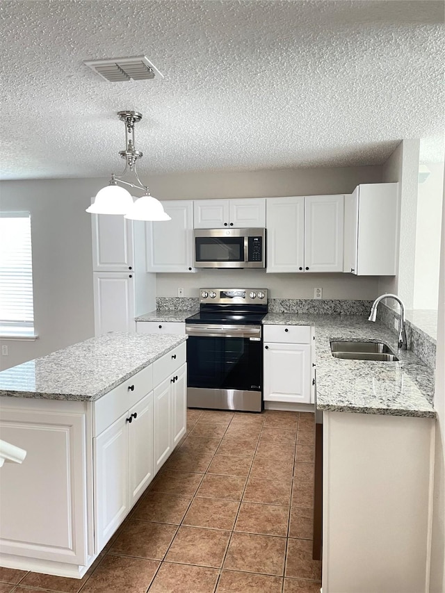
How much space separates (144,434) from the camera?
249 cm

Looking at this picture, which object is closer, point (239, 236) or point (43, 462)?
point (43, 462)

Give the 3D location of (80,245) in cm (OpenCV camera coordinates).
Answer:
(-160, -58, 503)

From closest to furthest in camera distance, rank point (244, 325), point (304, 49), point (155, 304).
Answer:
point (304, 49), point (244, 325), point (155, 304)

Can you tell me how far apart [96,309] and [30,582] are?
2.78 metres

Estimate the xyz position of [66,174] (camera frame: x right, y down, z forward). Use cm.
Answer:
(-166, -129, 477)

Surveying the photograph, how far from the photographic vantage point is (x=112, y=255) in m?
4.41

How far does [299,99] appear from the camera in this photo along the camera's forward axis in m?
2.48

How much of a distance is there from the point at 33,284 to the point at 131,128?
3021 mm

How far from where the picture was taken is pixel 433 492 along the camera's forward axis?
174cm

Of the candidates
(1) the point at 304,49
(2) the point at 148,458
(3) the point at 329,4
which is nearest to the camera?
(3) the point at 329,4

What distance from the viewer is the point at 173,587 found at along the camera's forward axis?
6.45ft

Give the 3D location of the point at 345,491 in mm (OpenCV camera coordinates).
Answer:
(498, 788, 1810)

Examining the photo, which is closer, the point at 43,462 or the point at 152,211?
the point at 43,462

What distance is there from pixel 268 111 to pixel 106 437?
6.64ft

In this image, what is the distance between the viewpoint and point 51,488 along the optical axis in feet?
6.30

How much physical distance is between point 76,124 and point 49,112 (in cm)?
25

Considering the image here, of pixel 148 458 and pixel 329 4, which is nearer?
pixel 329 4

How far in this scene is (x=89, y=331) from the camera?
5.09 meters

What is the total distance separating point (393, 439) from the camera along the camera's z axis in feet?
5.84

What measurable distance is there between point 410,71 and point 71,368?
2172 mm

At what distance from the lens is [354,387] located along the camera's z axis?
6.59 ft

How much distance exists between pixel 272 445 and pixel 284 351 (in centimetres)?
93
